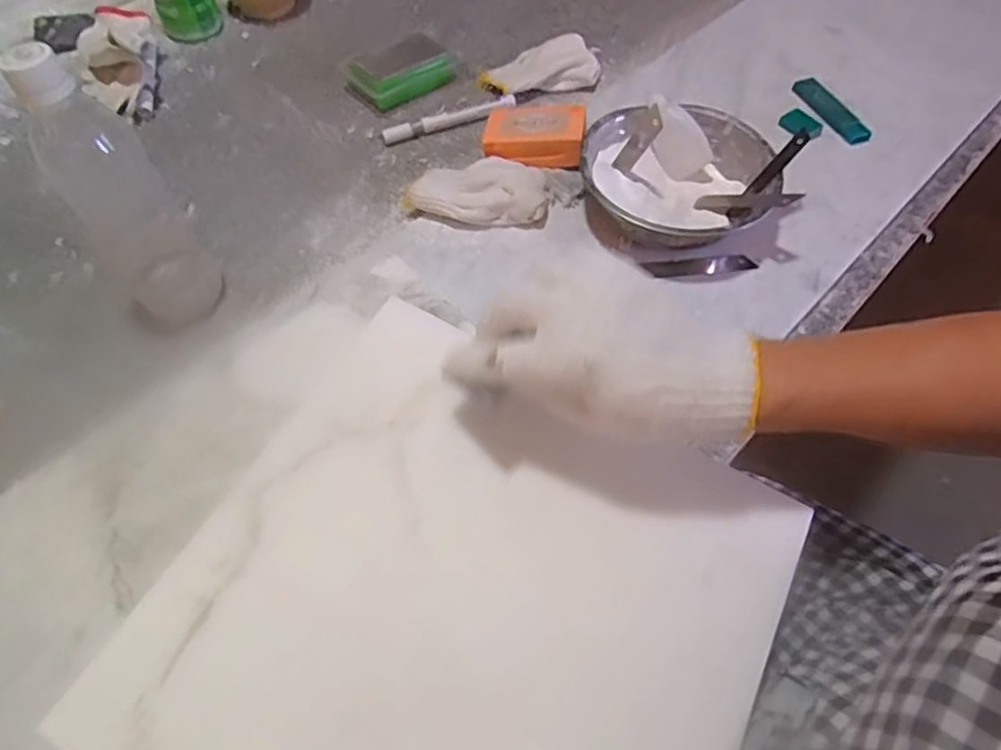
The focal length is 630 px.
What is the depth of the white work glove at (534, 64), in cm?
67.7
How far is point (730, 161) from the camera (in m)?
0.526
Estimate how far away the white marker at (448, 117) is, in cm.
64.6
